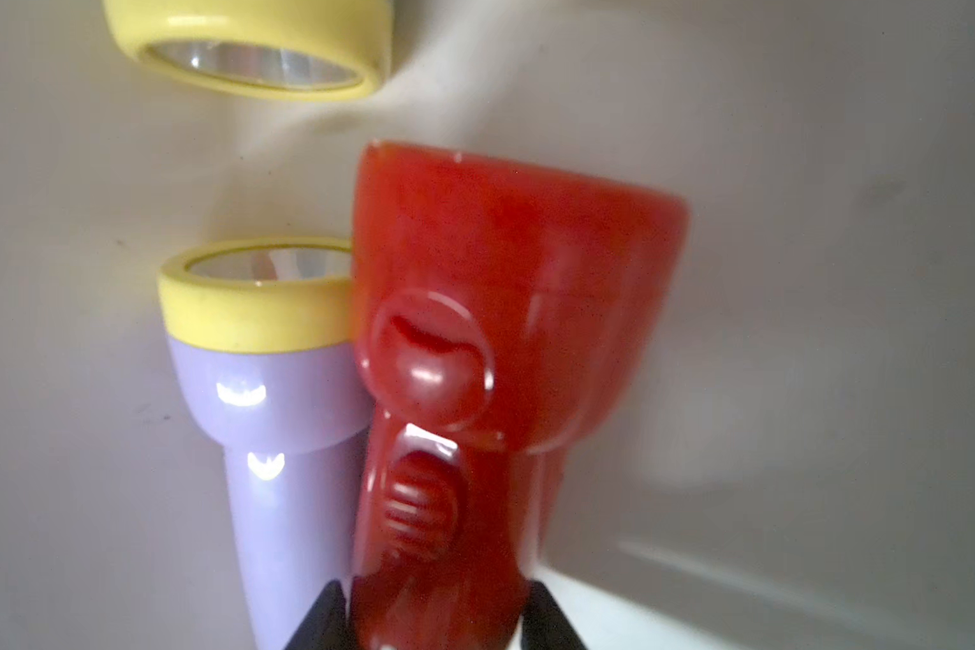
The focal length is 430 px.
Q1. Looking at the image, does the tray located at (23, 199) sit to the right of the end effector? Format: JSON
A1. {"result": false}

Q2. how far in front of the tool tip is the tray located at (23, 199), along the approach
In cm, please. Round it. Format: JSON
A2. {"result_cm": 1}

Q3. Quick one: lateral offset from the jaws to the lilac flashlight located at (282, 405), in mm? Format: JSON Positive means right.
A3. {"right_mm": -28}

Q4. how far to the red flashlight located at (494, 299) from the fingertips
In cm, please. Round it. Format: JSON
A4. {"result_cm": 7}

